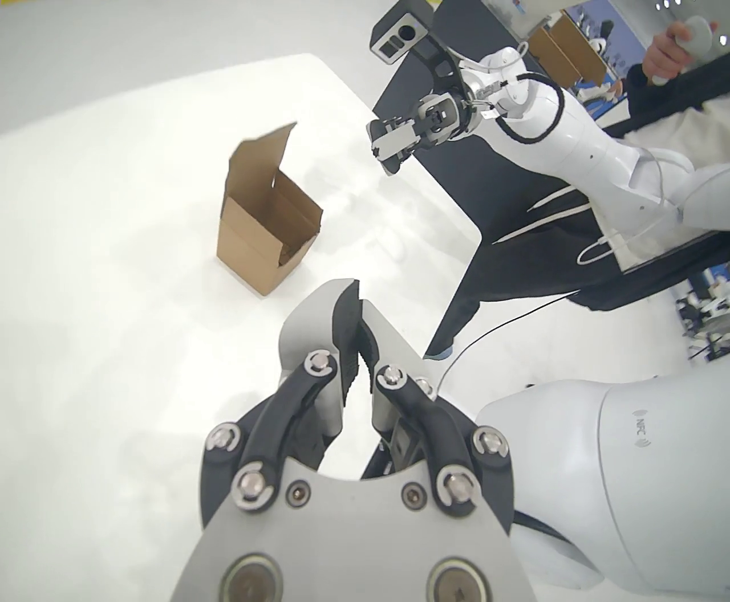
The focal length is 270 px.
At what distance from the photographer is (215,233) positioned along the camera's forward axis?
0.357 metres

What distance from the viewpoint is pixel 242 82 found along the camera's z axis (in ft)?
1.530

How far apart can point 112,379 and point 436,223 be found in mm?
595

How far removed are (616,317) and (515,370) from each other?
2.139m

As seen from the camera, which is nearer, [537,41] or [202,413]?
[202,413]

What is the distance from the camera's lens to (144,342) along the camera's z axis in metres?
0.282

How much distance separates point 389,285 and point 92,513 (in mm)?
448

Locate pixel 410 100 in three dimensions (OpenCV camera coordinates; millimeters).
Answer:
(213, -792, 1029)

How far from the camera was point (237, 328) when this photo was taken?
33.2cm

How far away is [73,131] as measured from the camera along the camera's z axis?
1.005 ft

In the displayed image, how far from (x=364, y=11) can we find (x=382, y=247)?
3196 mm

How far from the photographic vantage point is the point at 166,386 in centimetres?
27.9

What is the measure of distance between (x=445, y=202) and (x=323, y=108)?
1.109ft

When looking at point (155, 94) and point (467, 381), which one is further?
point (467, 381)

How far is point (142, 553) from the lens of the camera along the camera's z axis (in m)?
0.224

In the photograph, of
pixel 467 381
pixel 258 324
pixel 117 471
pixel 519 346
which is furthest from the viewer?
pixel 519 346

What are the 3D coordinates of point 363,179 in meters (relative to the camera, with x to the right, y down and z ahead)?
(0.014, -0.243, 0.530)

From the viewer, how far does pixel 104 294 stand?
0.277 metres

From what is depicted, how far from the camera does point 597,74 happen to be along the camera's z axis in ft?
2.513

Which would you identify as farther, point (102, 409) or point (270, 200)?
point (270, 200)

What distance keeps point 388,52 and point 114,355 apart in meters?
0.450

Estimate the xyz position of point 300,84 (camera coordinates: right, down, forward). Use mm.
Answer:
(-115, -452, 541)

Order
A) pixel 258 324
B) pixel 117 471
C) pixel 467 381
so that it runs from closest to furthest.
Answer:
pixel 117 471
pixel 258 324
pixel 467 381
